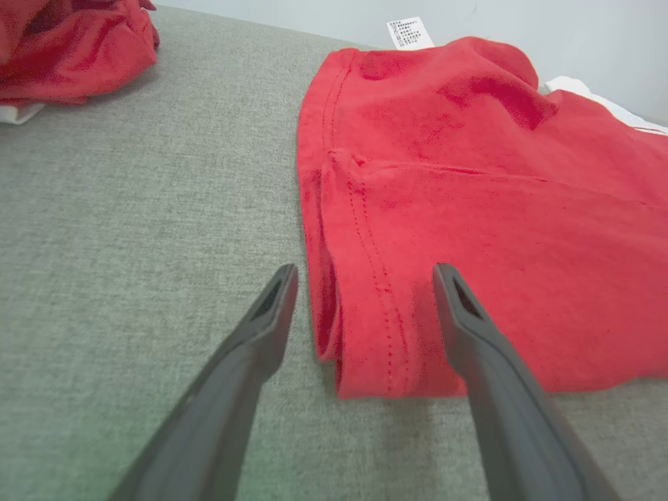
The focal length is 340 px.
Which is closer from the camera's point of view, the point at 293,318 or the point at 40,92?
the point at 293,318

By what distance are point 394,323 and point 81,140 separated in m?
0.14

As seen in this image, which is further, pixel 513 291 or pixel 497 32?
pixel 497 32

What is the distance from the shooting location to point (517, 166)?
17.1cm

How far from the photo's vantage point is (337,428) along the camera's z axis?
0.10 metres

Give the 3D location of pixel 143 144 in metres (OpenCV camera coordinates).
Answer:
(-0.079, -0.044, 0.143)

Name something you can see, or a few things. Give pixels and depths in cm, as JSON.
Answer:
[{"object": "garment", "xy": [543, 236], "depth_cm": 13.7}]

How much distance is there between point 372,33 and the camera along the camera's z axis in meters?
0.45

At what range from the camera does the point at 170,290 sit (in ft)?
0.36

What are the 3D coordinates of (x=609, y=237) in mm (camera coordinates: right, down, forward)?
(121, -5, 140)

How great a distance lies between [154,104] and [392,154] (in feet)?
0.37

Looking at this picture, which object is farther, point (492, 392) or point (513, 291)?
point (513, 291)

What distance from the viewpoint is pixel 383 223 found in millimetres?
128

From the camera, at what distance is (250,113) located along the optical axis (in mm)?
170

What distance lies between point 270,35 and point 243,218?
0.20 m

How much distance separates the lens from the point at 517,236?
13.6 cm

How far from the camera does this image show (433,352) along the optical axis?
10.1 centimetres

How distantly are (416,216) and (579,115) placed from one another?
7.72 inches
